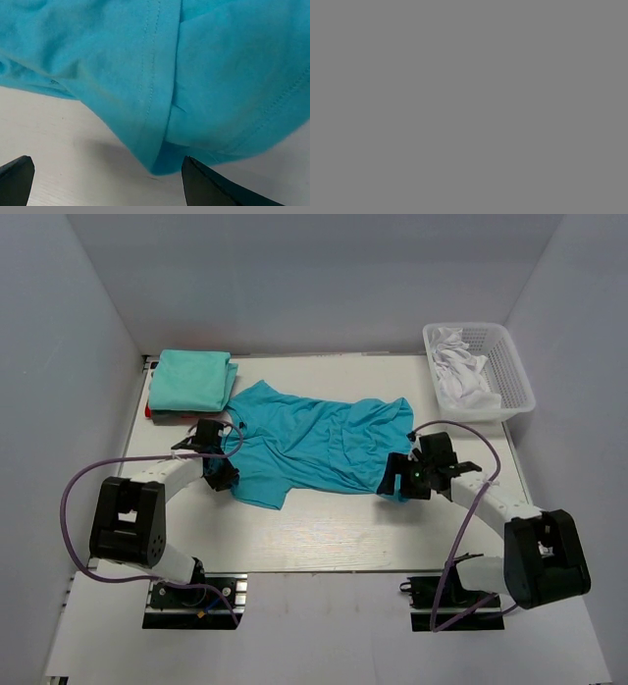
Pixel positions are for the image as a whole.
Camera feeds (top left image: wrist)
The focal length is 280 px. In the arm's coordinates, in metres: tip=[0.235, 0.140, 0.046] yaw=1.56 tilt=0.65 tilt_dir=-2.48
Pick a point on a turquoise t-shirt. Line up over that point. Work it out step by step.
Turquoise t-shirt: at (105, 42)
Spot straight below the gripper: (129, 141)
Gap right in the image ≈ -0.017 m
Gap up in the image ≈ 0.059 m
Image right, in the arm's axes = (cos(yaw), sin(yaw)) = (cos(1.56), sin(1.56)) = (0.011, 1.000)
Image up, in the arm's axes = (-sin(yaw), cos(yaw)) = (-1.000, 0.011)
Move = gap right × image right + gap up × image up = -0.017 × (0.011, 1.000) + 0.059 × (-1.000, 0.011) = (-0.059, -0.016) m
Goal = tip + move = (0.235, 0.140) + (-0.059, -0.016) = (0.176, 0.124) m
Distance to move = √((-0.059)² + (-0.016)²) = 0.061 m
Lined up before the move (within 0.02 m)? 0.061 ≥ 0.02, so no
